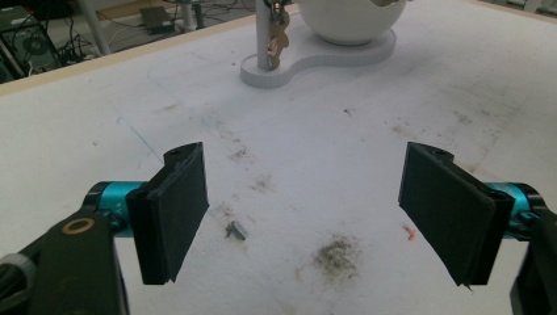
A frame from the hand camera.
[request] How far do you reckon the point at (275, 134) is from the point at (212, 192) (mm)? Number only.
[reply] 81
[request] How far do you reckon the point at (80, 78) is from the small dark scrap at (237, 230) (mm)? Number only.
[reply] 274
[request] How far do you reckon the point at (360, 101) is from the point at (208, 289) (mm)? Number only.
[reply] 231
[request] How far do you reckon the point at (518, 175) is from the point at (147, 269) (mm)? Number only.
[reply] 279
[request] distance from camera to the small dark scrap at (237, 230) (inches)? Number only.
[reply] 7.4
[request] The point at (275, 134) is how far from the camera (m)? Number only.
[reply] 0.259
